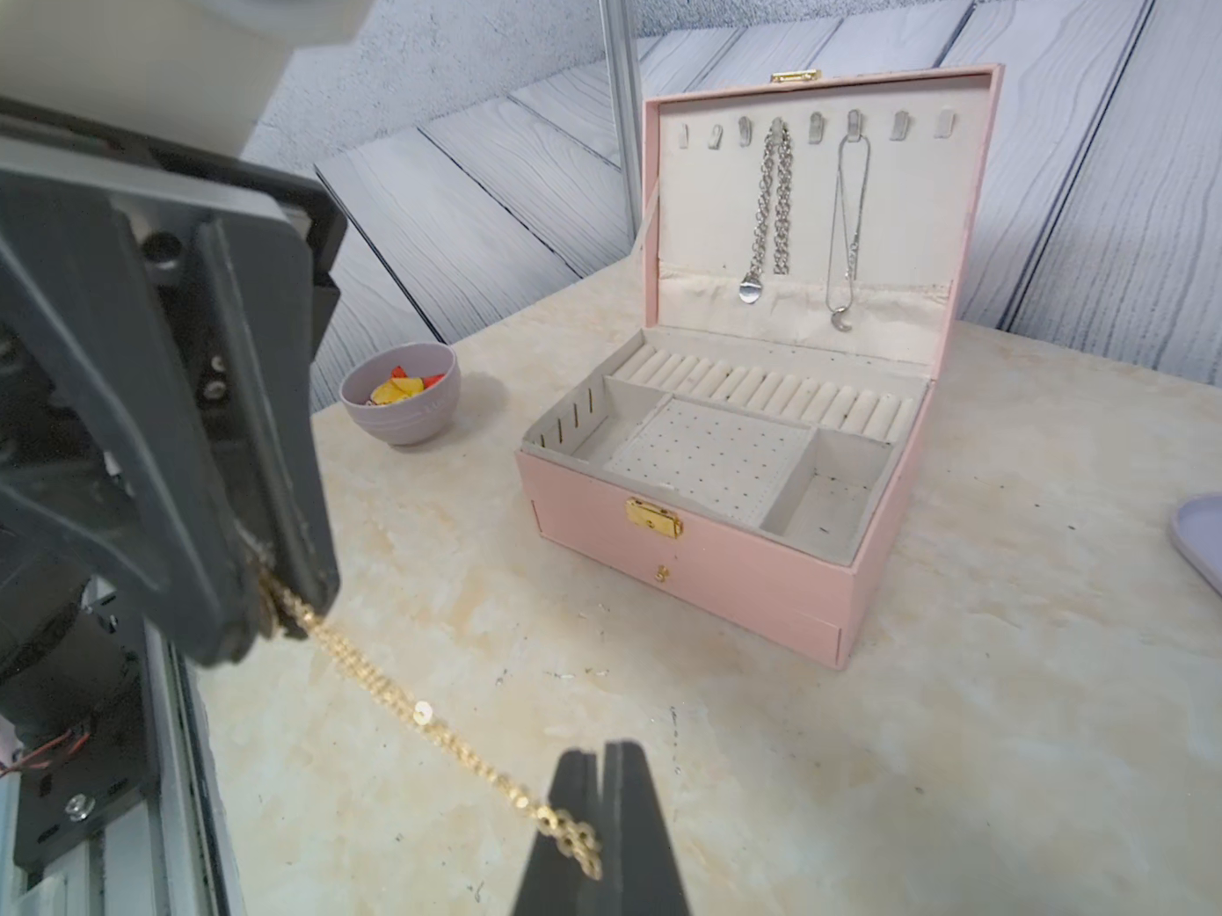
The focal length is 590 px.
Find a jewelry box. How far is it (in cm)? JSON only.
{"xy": [722, 463], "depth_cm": 35.7}
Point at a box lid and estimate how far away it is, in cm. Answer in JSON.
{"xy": [927, 149], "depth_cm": 36.1}
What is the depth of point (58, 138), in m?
0.102
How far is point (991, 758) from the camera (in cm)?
27.7
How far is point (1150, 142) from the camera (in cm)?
43.3
